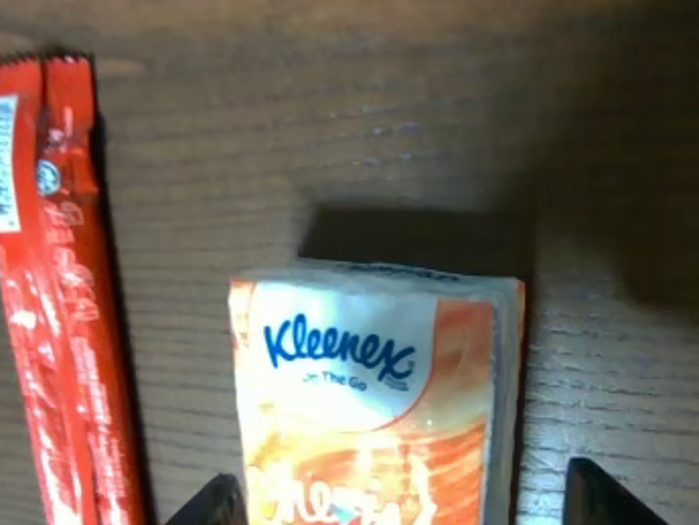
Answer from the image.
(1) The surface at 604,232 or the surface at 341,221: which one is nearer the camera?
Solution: the surface at 604,232
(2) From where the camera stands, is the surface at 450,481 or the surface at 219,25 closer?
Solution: the surface at 450,481
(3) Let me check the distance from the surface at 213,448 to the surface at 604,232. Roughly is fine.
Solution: 107 millimetres
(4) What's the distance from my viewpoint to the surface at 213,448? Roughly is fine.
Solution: 166 millimetres
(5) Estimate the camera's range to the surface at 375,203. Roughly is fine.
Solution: 139 millimetres
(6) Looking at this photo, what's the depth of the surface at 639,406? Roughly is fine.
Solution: 124 millimetres
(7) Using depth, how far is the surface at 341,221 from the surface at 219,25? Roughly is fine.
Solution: 50 millimetres
